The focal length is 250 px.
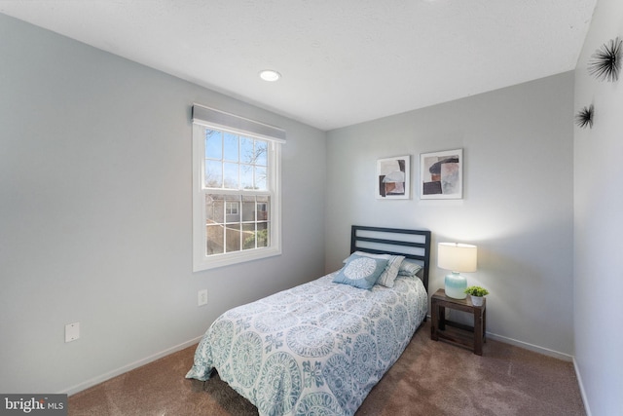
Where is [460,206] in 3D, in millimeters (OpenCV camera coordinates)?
(1504, -20, 2535)

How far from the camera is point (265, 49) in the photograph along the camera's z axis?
5.73 ft

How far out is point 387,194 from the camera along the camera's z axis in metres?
3.02

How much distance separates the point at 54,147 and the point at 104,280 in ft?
3.06

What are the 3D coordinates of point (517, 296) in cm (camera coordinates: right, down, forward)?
(184, 79, 225)

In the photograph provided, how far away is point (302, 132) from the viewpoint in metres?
3.30

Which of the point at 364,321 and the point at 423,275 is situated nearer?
the point at 364,321

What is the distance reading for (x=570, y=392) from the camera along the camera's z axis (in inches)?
66.3

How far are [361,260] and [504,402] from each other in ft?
4.67

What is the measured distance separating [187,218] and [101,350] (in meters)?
1.09

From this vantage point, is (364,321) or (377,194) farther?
(377,194)

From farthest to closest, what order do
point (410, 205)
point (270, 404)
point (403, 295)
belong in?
1. point (410, 205)
2. point (403, 295)
3. point (270, 404)

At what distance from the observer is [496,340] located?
2348 mm

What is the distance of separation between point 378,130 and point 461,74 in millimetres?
1132

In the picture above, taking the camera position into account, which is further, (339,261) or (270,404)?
(339,261)

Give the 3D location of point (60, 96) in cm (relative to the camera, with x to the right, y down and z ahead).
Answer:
(-161, -71, 162)

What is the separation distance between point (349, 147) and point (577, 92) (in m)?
2.12

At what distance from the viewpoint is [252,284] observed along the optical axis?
8.97ft

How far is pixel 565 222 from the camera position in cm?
204

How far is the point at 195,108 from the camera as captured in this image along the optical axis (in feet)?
7.18

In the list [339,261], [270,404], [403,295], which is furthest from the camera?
[339,261]

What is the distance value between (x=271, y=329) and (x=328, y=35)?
1.89m

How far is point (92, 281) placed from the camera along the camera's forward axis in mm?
1749
